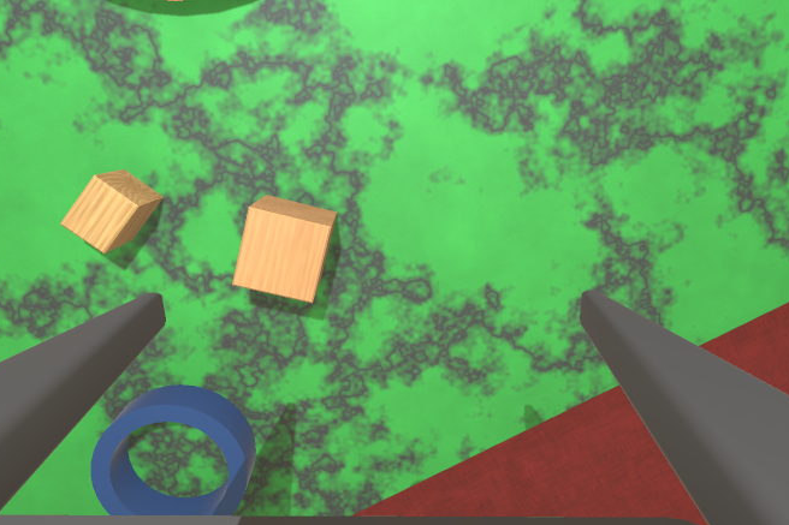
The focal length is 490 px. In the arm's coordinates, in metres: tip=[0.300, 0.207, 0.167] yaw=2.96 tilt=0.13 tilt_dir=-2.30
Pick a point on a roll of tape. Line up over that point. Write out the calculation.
Roll of tape: pixel (177, 407)
Going straight down, the gripper lands at: (372, 192)
Error right in the picture ≈ -0.126 m
Error up in the picture ≈ -0.134 m
Picture right, in the arm's axes = (cos(yaw), sin(yaw)) = (cos(2.96), sin(2.96)) = (-0.984, 0.181)
Picture up, in the arm's axes = (-sin(yaw), cos(yaw)) = (-0.181, -0.984)
Move = error right · picture right + error up · picture up = -0.126 · (-0.984, 0.181) + (-0.134) · (-0.181, -0.984) = (0.148, 0.109) m
New position = tip + move = (0.300, 0.207) + (0.148, 0.109) = (0.448, 0.316) m
Length of the move = √(0.148² + 0.109²) = 0.184 m
Lined up to begin with (within 0.02 m)? 0.184 ≥ 0.02, so no
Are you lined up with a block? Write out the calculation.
Block: pixel (284, 248)
Going straight down, the gripper lands at: (372, 192)
Error right in the picture ≈ -0.049 m
Error up in the picture ≈ -0.024 m
Picture right, in the arm's axes = (cos(yaw), sin(yaw)) = (cos(2.96), sin(2.96)) = (-0.984, 0.181)
Picture up, in the arm's axes = (-sin(yaw), cos(yaw)) = (-0.181, -0.984)
Move = error right · picture right + error up · picture up = -0.049 · (-0.984, 0.181) + (-0.024) · (-0.181, -0.984) = (0.053, 0.015) m
New position = tip + move = (0.300, 0.207) + (0.053, 0.015) = (0.353, 0.222) m
Length of the move = √(0.053² + 0.015²) = 0.055 m
Lined up (within 0.02 m)? 0.055 ≥ 0.02, so no
